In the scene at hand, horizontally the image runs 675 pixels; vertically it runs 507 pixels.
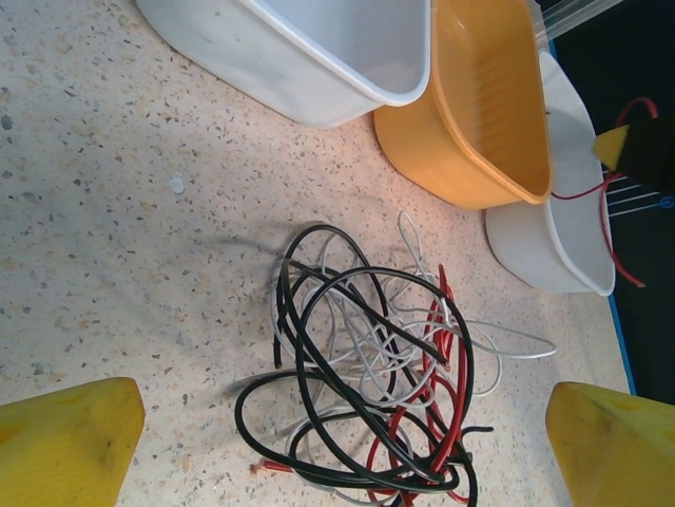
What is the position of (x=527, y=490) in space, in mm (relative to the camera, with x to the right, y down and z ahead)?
(159, 198, 339)

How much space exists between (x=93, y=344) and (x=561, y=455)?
154mm

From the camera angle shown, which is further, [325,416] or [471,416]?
[471,416]

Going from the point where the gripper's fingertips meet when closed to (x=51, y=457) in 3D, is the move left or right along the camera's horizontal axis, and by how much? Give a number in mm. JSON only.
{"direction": "left", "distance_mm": 48}

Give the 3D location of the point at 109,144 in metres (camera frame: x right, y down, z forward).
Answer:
(-0.096, -0.046, 0.171)

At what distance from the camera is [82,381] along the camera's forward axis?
0.484 feet

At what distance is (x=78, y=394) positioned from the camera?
0.081 metres

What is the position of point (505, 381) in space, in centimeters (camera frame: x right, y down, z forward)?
(14.5, 11.1, 35.3)

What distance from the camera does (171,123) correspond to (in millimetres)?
192

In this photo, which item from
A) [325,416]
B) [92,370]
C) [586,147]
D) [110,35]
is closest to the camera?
[92,370]

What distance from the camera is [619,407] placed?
0.076 m

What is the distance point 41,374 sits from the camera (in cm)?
14.0

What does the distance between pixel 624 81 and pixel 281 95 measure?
70.2cm

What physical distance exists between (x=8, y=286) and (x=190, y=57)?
0.427ft

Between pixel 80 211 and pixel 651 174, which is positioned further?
pixel 651 174

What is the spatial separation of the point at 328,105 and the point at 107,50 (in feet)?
0.343

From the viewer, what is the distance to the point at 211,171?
0.661 ft

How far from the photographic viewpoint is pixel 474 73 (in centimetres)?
41.3

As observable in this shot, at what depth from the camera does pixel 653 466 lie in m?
0.063

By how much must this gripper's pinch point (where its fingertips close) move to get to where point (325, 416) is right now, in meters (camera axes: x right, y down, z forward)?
(-0.008, 0.052, 0.123)

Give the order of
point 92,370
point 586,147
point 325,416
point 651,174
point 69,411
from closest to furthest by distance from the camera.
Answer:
point 69,411, point 92,370, point 325,416, point 651,174, point 586,147

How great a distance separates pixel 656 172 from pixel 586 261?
0.469ft

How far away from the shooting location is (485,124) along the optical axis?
387mm

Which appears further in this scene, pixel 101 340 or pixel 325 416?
pixel 325 416

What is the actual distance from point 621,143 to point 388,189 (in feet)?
0.634

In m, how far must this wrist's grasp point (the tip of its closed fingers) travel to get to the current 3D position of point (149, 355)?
0.106

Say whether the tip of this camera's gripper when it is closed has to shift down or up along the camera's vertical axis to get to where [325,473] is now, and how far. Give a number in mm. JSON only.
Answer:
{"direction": "down", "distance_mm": 48}
